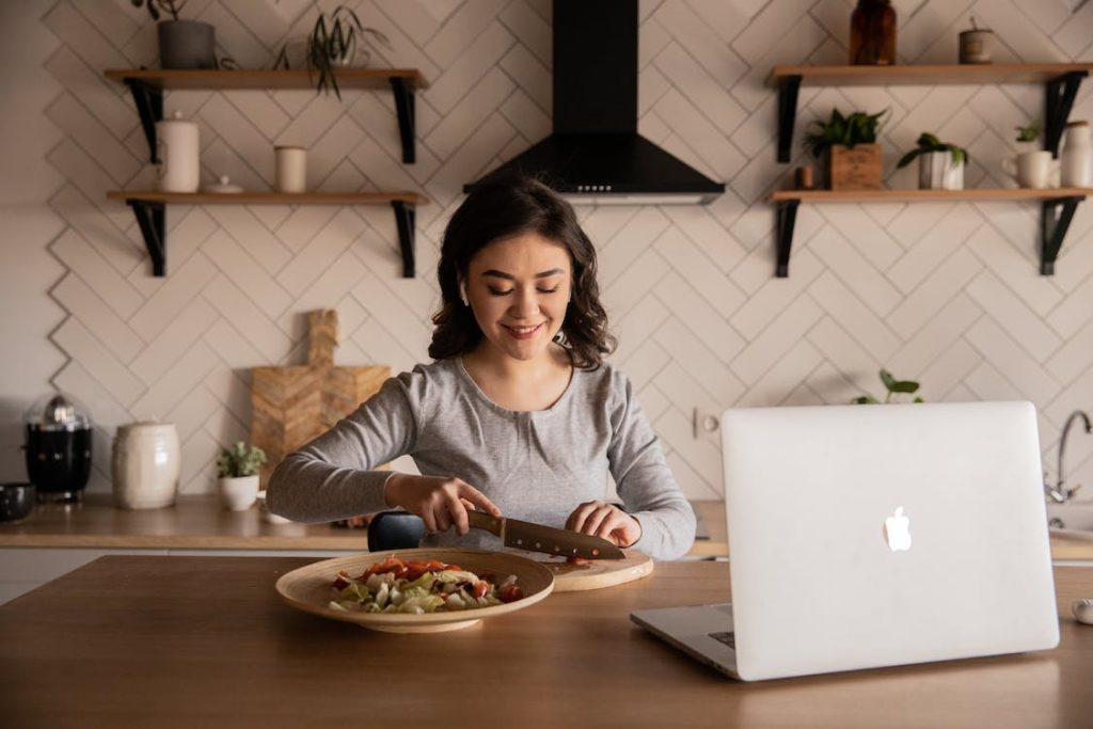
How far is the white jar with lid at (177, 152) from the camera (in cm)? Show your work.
Edge pixels: (178, 111), (177, 193)
Real size ≈ 22.4 cm
Size in pixels = √((178 − 177)² + (193 − 111)²) = 82 px
Focal length ≈ 1020 px
Depth = focal length × real size / size in pixels = 1020 × 22.4 / 82 = 278.6 cm
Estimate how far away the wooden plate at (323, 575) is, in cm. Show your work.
Edge pixels: (279, 596), (553, 574)
Real size ≈ 33.1 cm
Size in pixels = √((553 − 279)² + (596 − 574)²) = 275 px
Depth = focal length × real size / size in pixels = 1020 × 33.1 / 275 = 122.8 cm
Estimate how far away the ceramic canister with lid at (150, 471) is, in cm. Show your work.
Edge pixels: (146, 420), (146, 510)
Real size ≈ 24.2 cm
Size in pixels = 510 − 420 = 90 px
Depth = focal length × real size / size in pixels = 1020 × 24.2 / 90 = 274.3 cm
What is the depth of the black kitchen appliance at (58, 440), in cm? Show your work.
Edge pixels: (59, 393), (55, 500)
Real size ≈ 29.9 cm
Size in pixels = √((59 − 55)² + (500 − 393)²) = 107 px
Depth = focal length × real size / size in pixels = 1020 × 29.9 / 107 = 285.0 cm
